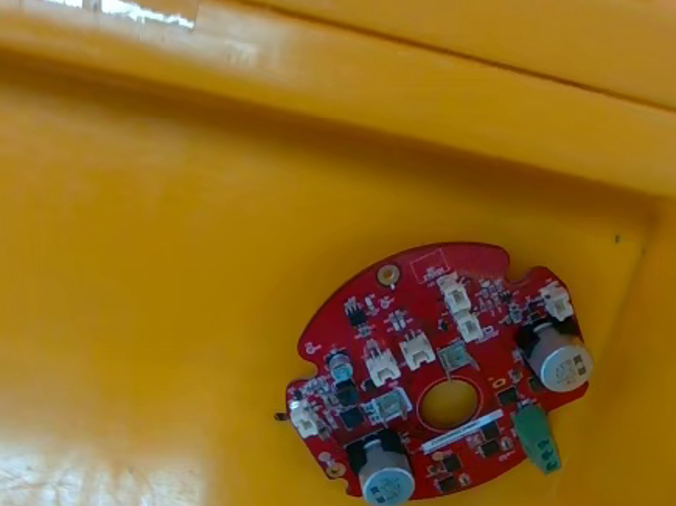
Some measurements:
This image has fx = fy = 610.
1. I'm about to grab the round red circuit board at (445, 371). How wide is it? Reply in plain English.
I'd put it at 8.8cm.
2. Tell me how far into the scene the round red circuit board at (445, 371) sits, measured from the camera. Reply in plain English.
It's roughly 18.4cm from the lens.
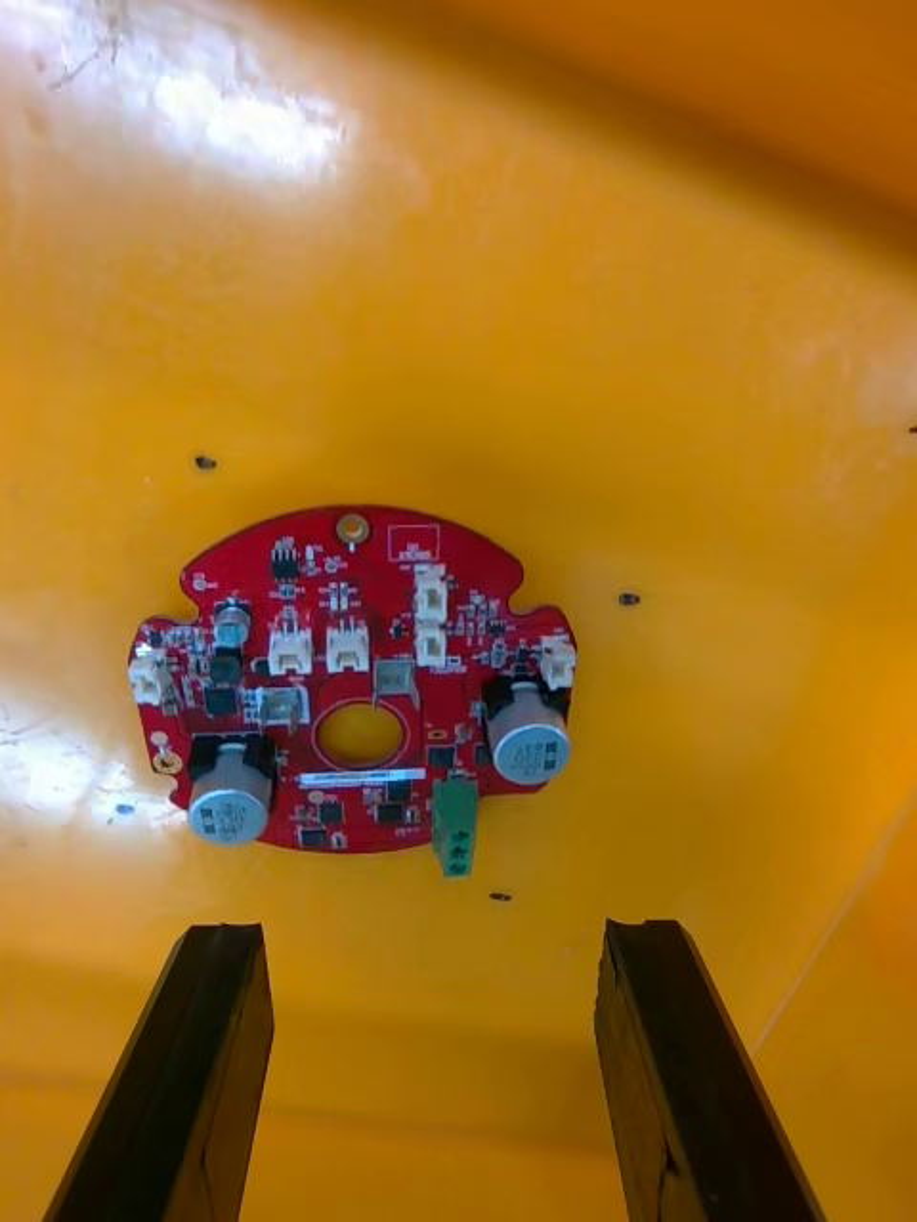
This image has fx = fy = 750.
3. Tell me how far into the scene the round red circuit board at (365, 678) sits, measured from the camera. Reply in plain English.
It's roughly 15.4cm from the lens.
